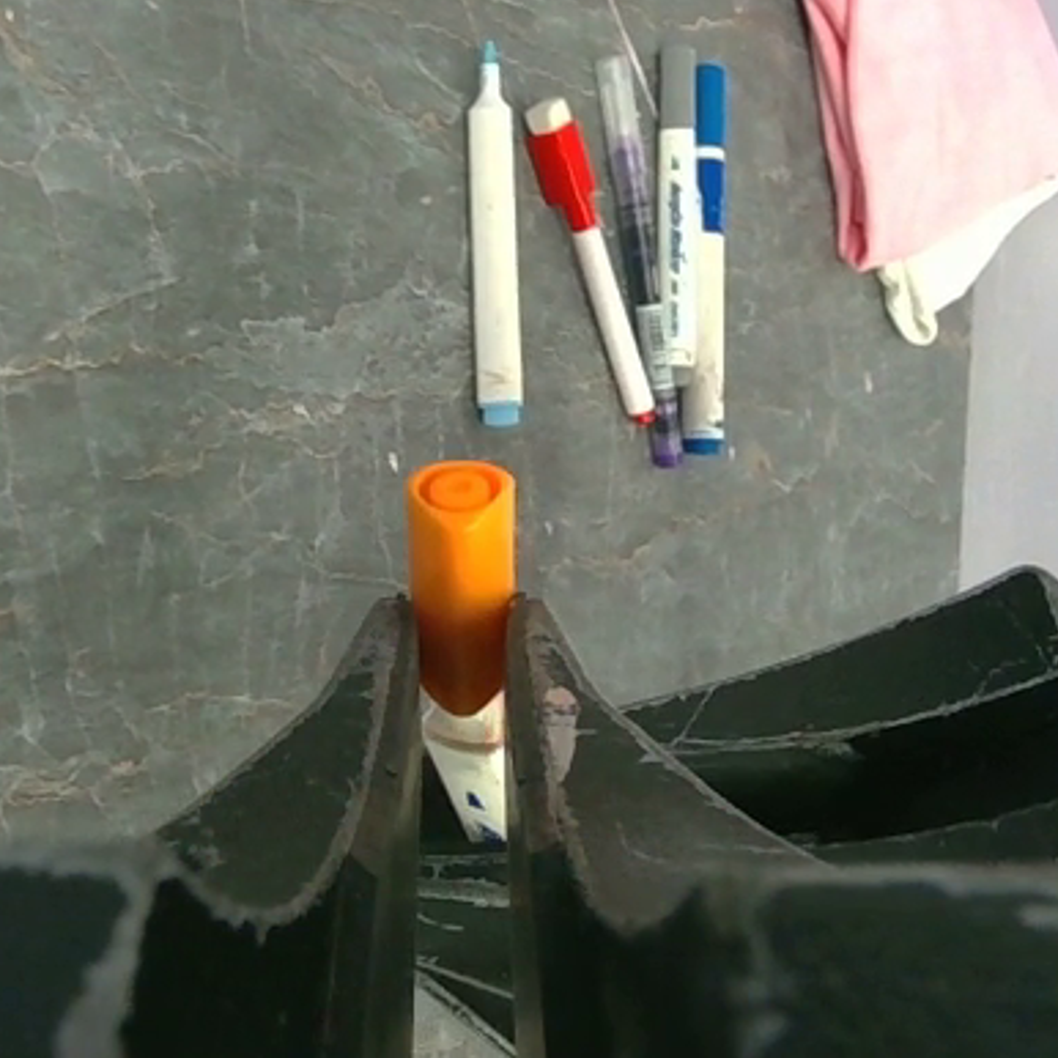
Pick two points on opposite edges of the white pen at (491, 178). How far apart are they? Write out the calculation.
Real span ≈ 11.2 cm
Opposite edges: (487, 45), (501, 426)
Apparent span = √((501 - 487)² + (426 - 45)²) = 381 px
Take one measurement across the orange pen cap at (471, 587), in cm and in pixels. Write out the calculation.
Real span ≈ 1.2 cm
Opposite edges: (412, 587), (513, 587)
Apparent span = 513 - 412 = 101 px
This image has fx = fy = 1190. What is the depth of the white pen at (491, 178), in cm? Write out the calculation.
Distance from the camera = focal length × real span / apparent span = 1190 × 11.2 / 381 = 35.0 cm
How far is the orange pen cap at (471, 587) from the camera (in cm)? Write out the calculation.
Distance from the camera = focal length × real span / apparent span = 1190 × 1.2 / 101 = 14.1 cm
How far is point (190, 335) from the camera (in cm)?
27.2
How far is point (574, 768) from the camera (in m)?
0.09
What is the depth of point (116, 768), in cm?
25.6
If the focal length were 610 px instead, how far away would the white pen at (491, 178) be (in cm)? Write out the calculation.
Distance from the camera = focal length × real span / apparent span = 610 × 11.2 / 381 = 17.9 cm
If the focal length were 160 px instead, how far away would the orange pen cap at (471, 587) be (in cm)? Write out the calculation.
Distance from the camera = focal length × real span / apparent span = 160 × 1.2 / 101 = 1.9 cm
